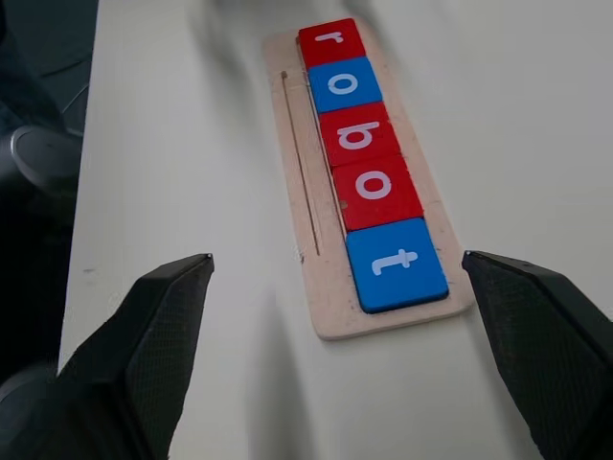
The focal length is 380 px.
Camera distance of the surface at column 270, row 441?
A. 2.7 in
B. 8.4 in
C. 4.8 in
C. 4.8 in
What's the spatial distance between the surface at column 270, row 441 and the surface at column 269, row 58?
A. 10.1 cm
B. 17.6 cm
B. 17.6 cm
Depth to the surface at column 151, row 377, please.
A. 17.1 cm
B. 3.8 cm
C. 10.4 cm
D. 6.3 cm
D. 6.3 cm
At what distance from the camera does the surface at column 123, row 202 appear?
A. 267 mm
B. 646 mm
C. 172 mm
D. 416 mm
C. 172 mm
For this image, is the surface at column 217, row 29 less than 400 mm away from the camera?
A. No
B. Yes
B. Yes
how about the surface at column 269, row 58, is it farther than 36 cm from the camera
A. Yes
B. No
B. No
